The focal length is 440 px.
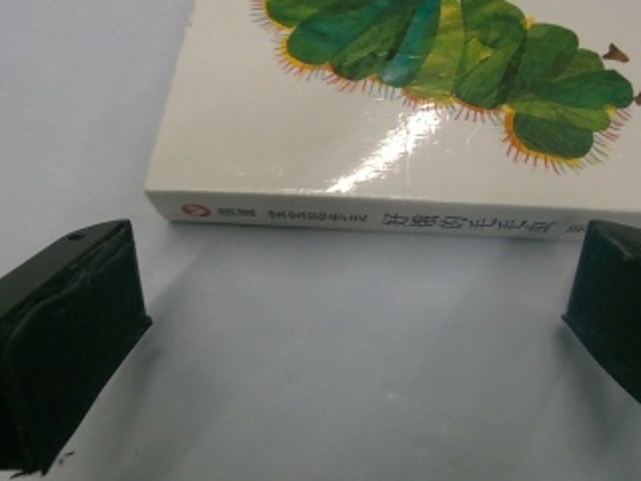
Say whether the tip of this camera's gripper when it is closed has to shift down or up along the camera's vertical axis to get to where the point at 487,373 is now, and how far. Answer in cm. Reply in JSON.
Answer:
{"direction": "down", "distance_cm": 2.8}

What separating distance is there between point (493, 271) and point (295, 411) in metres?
0.057

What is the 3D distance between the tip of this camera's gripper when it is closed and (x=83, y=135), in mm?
87

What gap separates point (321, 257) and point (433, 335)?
32 mm

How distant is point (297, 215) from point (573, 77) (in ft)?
0.257

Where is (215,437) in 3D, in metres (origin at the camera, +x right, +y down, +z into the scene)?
(-0.022, 0.042, 0.093)

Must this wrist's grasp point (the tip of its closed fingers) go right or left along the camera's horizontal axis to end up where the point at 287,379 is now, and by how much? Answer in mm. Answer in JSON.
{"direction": "left", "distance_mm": 19}

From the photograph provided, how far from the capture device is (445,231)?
4.16 inches

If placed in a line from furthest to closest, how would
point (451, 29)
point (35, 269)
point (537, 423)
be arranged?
point (451, 29), point (537, 423), point (35, 269)

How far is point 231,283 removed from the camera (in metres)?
0.106

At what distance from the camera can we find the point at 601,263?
75 millimetres

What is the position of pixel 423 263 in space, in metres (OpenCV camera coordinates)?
(0.025, 0.006, 0.106)

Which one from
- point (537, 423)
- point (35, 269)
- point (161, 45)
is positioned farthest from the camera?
point (161, 45)

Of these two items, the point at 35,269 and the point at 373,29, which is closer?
the point at 35,269

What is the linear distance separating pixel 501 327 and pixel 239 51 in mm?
96

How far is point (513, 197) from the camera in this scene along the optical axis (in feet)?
0.311

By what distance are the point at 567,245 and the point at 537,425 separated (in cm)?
4.4

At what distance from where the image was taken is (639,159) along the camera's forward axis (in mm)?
98

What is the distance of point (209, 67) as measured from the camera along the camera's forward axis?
0.370 feet

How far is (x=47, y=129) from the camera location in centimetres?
12.6

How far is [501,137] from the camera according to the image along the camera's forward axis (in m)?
0.101

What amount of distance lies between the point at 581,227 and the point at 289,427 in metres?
0.081

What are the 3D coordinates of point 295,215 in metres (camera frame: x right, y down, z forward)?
(-0.006, -0.006, 0.104)

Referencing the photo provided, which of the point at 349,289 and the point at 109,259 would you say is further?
the point at 349,289

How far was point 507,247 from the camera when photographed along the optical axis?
0.351ft

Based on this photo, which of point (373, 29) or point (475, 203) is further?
point (373, 29)

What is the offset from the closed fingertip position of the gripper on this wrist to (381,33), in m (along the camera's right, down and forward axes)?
(0.004, -0.058, 0.005)
